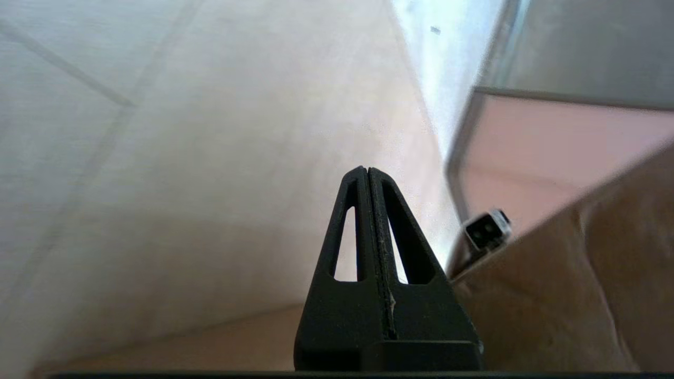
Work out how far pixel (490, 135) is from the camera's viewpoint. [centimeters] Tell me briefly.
Close to 72.5 cm.

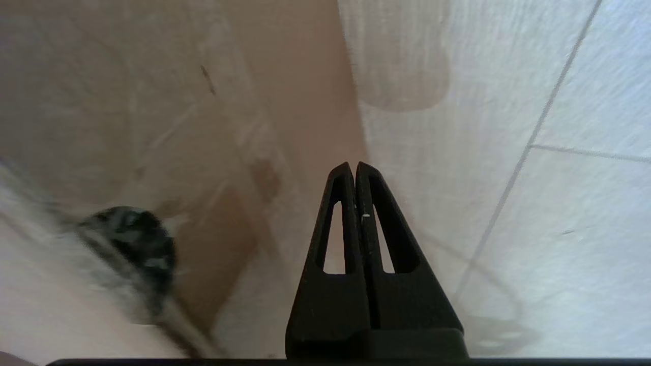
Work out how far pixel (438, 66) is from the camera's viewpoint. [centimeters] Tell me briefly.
Close to 15.9 cm.

